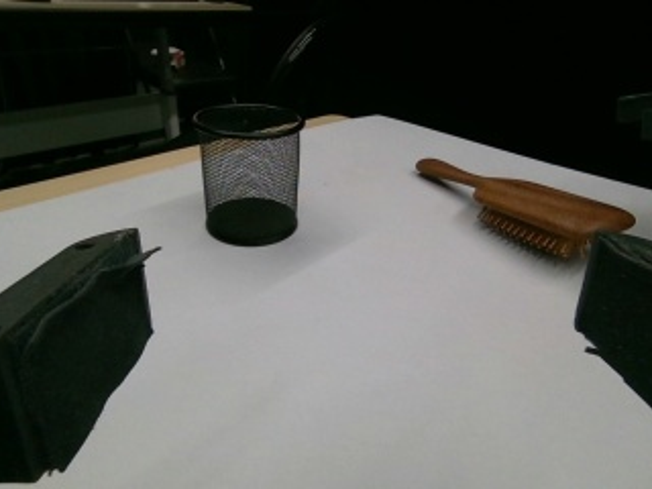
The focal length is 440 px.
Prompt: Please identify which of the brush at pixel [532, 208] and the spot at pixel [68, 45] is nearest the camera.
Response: the brush at pixel [532, 208]

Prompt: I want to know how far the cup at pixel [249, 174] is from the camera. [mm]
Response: 346 millimetres

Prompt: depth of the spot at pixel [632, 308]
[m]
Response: 0.077 metres

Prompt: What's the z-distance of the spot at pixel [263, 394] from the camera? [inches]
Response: 9.8 inches

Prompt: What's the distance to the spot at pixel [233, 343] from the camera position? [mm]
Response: 280 millimetres

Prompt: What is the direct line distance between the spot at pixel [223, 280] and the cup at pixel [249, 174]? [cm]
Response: 8.4 centimetres

